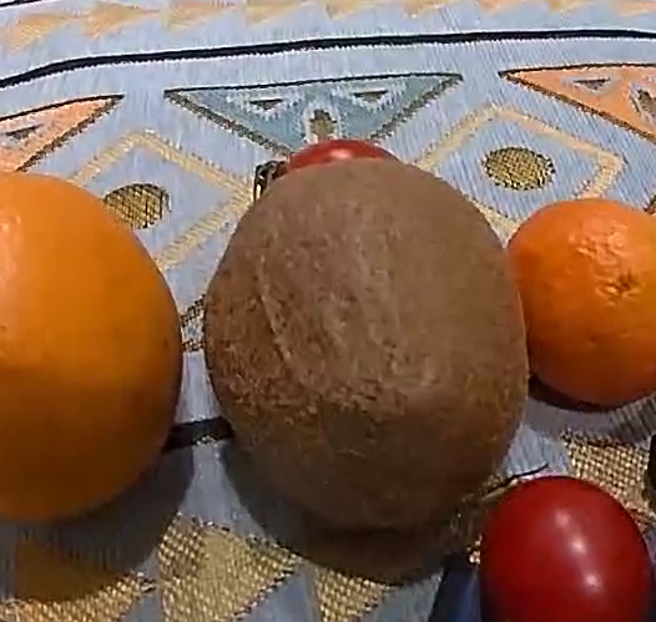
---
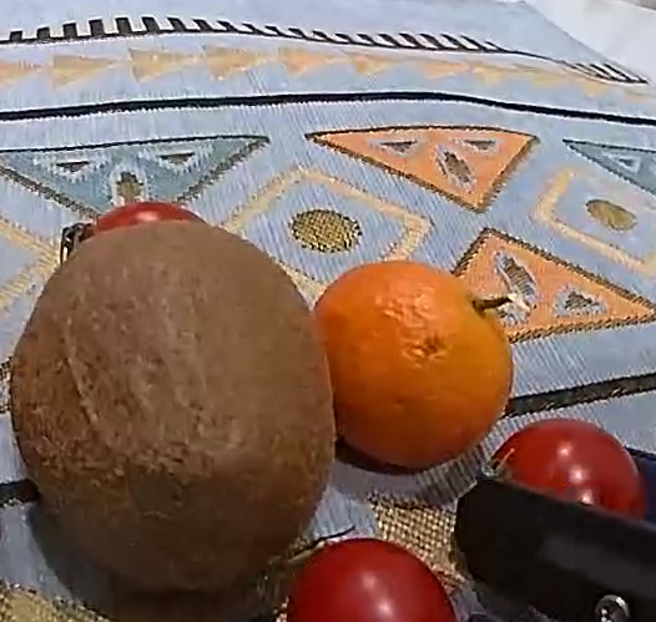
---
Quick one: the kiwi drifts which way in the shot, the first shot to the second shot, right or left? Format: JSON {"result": "left"}
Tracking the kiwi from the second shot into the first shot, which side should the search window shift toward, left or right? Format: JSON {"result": "right"}
